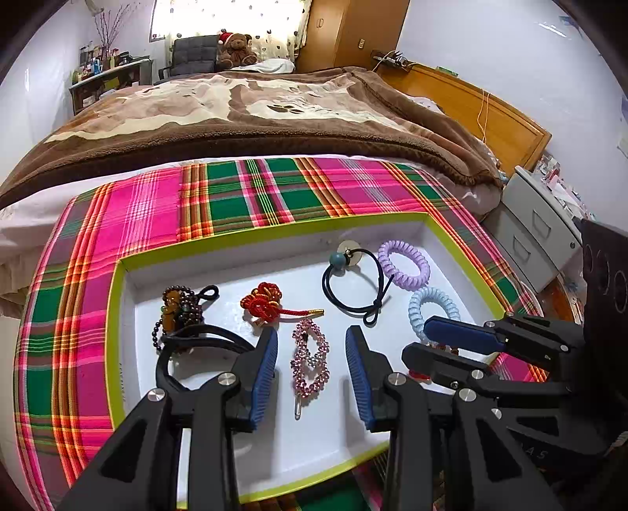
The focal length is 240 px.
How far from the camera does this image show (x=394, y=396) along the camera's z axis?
70mm

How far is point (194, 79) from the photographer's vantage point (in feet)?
3.300

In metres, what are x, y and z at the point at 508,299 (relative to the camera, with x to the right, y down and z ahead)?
(0.240, 0.035, 0.218)

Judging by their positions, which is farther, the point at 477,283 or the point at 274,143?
the point at 274,143

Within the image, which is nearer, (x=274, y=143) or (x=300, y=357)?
(x=300, y=357)

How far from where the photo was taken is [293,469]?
9.9 cm

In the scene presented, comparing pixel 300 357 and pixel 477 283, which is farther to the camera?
pixel 477 283

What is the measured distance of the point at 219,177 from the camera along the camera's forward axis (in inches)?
9.76

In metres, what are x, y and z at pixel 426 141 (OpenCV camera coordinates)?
(0.303, -0.337, 0.514)

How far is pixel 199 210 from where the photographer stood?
211 mm

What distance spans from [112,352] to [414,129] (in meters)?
1.074

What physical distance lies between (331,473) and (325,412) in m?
0.046

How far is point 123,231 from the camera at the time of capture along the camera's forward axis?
0.583 ft

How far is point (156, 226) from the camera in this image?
189 mm

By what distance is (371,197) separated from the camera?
0.916ft

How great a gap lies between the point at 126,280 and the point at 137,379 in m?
0.067

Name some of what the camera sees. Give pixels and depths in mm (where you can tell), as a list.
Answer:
- purple coil tie (404, 265)
- brown bead bracelet (181, 307)
- plaid cloth (149, 212): 198 mm
- pink beaded hair clip (309, 360): 142 mm
- teal bead (337, 261): 188 mm
- black band (188, 349)

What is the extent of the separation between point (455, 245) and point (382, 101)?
4.125 ft
